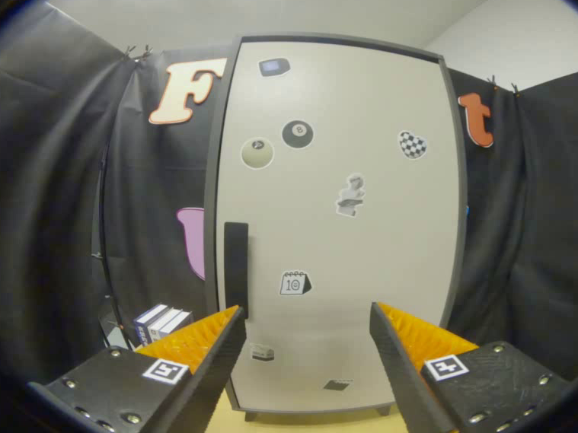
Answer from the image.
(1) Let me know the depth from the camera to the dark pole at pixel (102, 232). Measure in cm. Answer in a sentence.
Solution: From where the picture was taken, the dark pole at pixel (102, 232) is about 71.8 centimeters away.
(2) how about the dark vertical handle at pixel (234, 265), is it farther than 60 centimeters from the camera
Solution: Nope
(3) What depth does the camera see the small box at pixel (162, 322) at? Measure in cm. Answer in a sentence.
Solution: The small box at pixel (162, 322) appears at a camera distance of 53.6 centimeters.
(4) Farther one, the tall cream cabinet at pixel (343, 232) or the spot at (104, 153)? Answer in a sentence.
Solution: Comparing the spot at (104, 153) and the tall cream cabinet at pixel (343, 232), the more distant object is the spot at (104, 153).
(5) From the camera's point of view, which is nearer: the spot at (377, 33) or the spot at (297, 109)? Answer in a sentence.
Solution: For the spot at (377, 33) versus the spot at (297, 109), closer to the camera is the spot at (297, 109).
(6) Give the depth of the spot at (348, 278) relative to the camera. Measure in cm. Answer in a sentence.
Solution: The distance from the camera to the spot at (348, 278) is 29.8 centimeters.
